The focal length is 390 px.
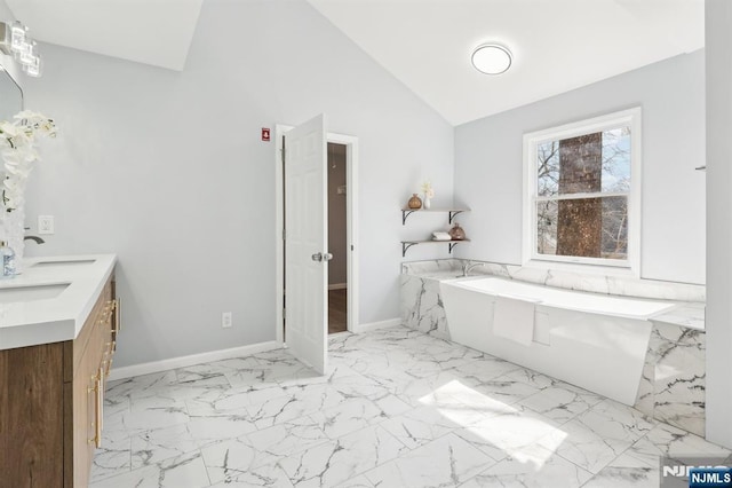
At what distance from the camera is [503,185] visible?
418 cm

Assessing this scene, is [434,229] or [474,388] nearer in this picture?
[474,388]

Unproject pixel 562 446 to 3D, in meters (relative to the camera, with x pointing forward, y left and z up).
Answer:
(2.02, -1.02, -1.05)

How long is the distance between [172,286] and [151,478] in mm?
1595

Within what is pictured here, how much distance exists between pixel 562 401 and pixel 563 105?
261 cm

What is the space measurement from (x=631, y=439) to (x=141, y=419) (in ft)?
9.01

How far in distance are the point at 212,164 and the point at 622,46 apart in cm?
334

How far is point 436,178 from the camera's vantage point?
4.62 m

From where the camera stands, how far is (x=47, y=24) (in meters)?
2.37

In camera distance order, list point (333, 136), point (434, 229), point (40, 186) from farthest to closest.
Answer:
point (434, 229) → point (333, 136) → point (40, 186)

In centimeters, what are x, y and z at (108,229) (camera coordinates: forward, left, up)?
(281, 187, 10)

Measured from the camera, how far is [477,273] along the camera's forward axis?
445cm

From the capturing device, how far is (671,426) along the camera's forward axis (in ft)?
7.17

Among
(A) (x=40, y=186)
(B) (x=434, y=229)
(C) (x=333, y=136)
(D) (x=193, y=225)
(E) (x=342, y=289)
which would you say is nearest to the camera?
(A) (x=40, y=186)

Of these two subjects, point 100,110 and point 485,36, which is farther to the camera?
point 485,36

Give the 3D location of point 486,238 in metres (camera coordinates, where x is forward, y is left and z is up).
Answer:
(4.38, -1.36, 0.06)

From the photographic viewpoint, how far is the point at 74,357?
1.04m

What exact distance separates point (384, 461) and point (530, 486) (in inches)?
25.9

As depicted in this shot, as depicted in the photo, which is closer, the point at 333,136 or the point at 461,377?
the point at 461,377

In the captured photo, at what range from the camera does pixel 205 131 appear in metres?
3.17

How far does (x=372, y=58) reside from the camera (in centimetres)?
410

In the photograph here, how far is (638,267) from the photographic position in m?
3.10

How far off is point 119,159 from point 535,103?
12.2ft
